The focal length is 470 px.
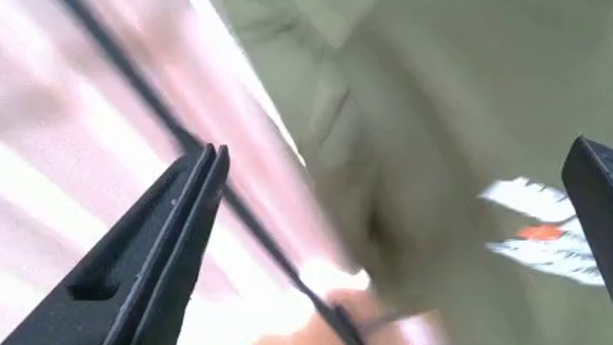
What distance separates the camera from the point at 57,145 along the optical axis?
851 millimetres

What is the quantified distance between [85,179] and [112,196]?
65mm

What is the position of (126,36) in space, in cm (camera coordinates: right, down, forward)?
(-28.4, -21.6, 78.9)

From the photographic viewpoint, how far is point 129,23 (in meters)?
0.775

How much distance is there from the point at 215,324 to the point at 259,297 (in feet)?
0.462

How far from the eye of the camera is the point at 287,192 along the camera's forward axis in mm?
1107

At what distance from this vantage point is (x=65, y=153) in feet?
2.842

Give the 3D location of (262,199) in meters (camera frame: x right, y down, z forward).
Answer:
(-0.101, 0.063, 1.117)

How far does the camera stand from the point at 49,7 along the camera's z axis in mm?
704

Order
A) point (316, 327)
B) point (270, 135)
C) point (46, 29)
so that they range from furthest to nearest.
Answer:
point (316, 327)
point (270, 135)
point (46, 29)

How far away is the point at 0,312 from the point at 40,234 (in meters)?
0.243

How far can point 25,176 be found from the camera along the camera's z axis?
2.839 ft

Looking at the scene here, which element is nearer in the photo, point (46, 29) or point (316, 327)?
point (46, 29)

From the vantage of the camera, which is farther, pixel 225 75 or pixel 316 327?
pixel 316 327

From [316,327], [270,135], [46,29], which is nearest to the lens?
[46,29]

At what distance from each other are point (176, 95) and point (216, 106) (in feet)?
0.238

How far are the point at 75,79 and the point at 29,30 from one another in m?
0.091

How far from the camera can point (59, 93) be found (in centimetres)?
80.0

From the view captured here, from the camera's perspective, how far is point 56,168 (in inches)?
34.37

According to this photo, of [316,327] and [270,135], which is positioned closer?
[270,135]

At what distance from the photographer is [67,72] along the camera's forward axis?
77.3cm

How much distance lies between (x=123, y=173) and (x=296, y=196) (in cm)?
37.0

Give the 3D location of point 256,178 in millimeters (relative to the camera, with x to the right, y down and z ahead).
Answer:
(-108, 13, 1062)
